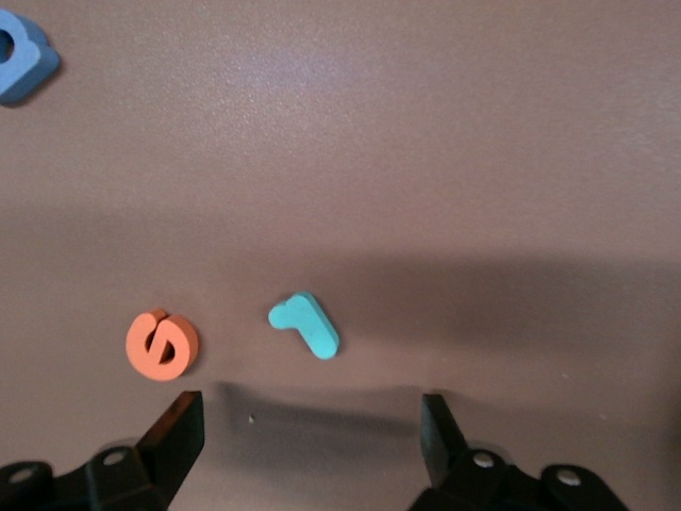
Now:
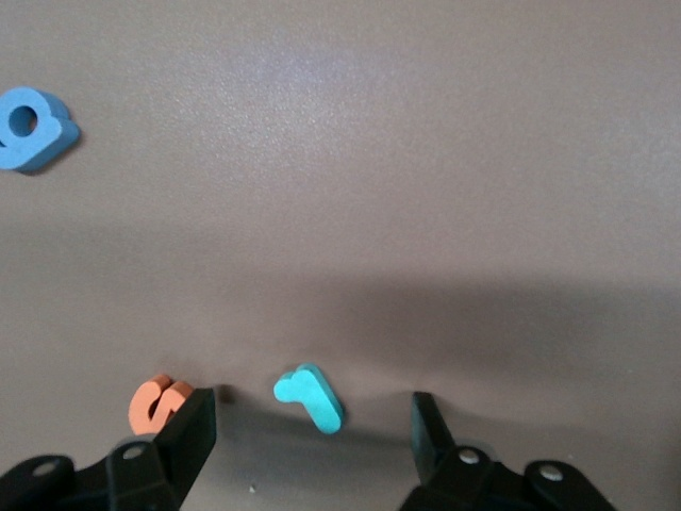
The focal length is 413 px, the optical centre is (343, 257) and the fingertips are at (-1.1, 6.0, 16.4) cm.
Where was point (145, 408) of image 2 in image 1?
[141, 340]
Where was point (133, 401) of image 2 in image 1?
[129, 334]
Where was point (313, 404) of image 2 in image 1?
[308, 329]
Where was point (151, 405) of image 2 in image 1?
[147, 337]
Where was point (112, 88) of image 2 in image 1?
[92, 12]
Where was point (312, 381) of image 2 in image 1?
[307, 306]
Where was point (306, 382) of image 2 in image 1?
[302, 308]
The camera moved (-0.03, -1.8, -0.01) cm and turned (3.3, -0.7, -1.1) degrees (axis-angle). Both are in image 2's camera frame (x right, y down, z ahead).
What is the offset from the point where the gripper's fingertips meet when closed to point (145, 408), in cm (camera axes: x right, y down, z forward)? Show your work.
In image 1: (141, 340)
Lens distortion: small
Without the rotation = (141, 340) rotated by (-3.3, 0.7, 1.1) degrees = (143, 361)
Shift in y = 361 - 408 = -47 px
Pixels from centre = 361 - 257 = 104 px
Depth = (focal length · move down - pixels from centre · move ahead) / shift = (413 · (-1.8) - 104 · (-0.01)) / (-47) = (-743.4 - (-1.04)) / (-47) = -742.36 / (-47) = 15.8 cm
Right of the camera = (x - centre x) · depth / focal length = (145 - 343) · 15.8 / 413 = -7.6 cm
Down from the camera = (y - centre y) · depth / focal length = (408 - 257) · 15.8 / 413 = 5.8 cm
Offset = (right, down, depth) - fingertips = (-7.6, 5.8, 15.8) - (-1.1, 6.0, 16.4) = (-6.5, -0.2, -0.6) cm
Between the fingers? no
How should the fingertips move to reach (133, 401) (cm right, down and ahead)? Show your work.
In image 1: (129, 334)
Lens distortion: small
Without the rotation = (129, 334) rotated by (-3.3, 0.7, 1.1) degrees = (131, 354)
Shift in y = 354 - 401 = -47 px
Pixels from centre = 354 - 257 = 97 px
Depth = (focal length · move down - pixels from centre · move ahead) / shift = (413 · (-1.8) - 97 · (-0.01)) / (-47) = (-743.4 - (-0.97)) / (-47) = -742.43 / (-47) = 15.8 cm
Right of the camera = (x - centre x) · depth / focal length = (133 - 343) · 15.8 / 413 = -8.0 cm
Down from the camera = (y - centre y) · depth / focal length = (401 - 257) · 15.8 / 413 = 5.5 cm
Offset = (right, down, depth) - fingertips = (-8.0, 5.5, 15.8) - (-1.1, 6.0, 16.4) = (-6.9, -0.5, -0.6) cm
Between the fingers? no
